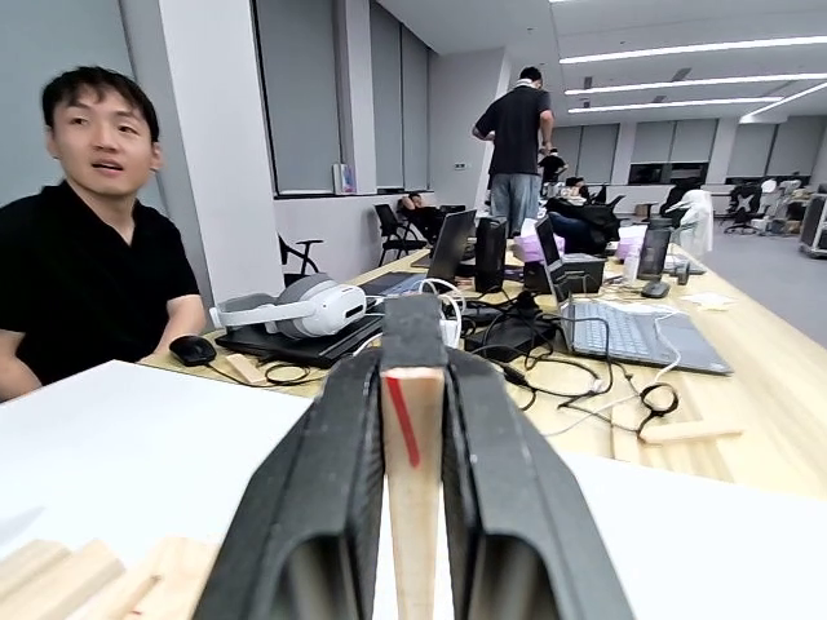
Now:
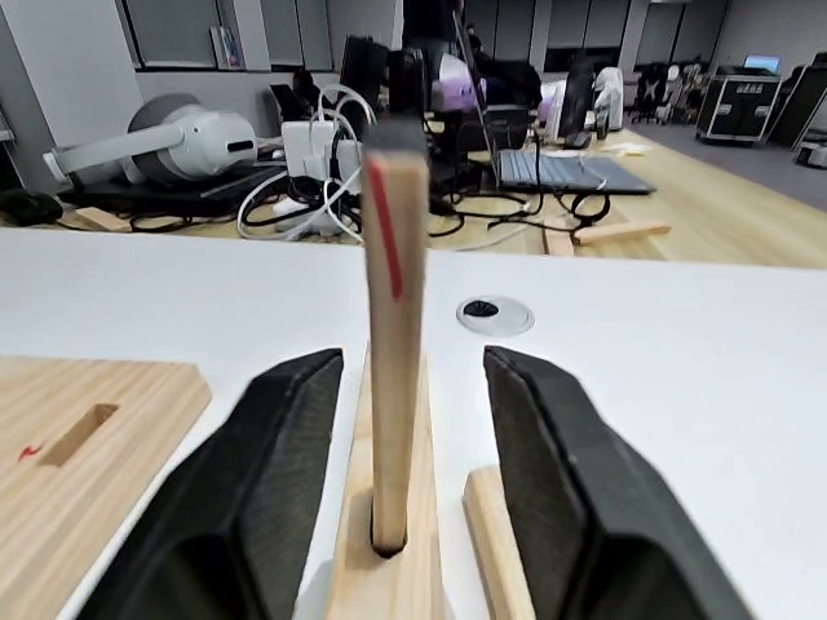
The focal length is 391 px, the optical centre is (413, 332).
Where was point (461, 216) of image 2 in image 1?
[533, 390]
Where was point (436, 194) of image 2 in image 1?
[511, 357]
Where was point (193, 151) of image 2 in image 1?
[320, 320]
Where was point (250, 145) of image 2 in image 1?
[360, 308]
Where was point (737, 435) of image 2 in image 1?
out of view
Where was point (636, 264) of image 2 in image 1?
[699, 485]
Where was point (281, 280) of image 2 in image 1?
hidden
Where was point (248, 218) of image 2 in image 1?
hidden
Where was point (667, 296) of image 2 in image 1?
[725, 537]
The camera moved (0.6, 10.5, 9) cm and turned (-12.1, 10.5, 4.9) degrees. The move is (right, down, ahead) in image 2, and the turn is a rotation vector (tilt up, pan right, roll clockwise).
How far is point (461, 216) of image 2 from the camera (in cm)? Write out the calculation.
Match in image 1: (533, 390)
Lens distortion: small
Corrected for the turn = (533, 390) rotated by (12.1, -10.5, -4.9) degrees = (458, 299)
Parallax in y = 299 - 216 = 83 px
Pixels from centre = 299 - 332 = -33 px
Depth = (focal length * move down - pixels from centre * move ahead) / parallax = (391 * 10.5 - (-33) * 9) / 83 = (4105.5 - (-297)) / 83 = 4402.5 / 83 = 53.0 cm
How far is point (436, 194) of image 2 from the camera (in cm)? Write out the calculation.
Match in image 1: (511, 357)
Lens distortion: small
Corrected for the turn = (511, 357) rotated by (12.1, -10.5, -4.9) degrees = (436, 269)
Parallax in y = 269 - 194 = 75 px
Pixels from centre = 269 - 332 = -63 px
Depth = (focal length * move down - pixels from centre * move ahead) / parallax = (391 * 10.5 - (-63) * 9) / 75 = (4105.5 - (-567)) / 75 = 4672.5 / 75 = 62.3 cm
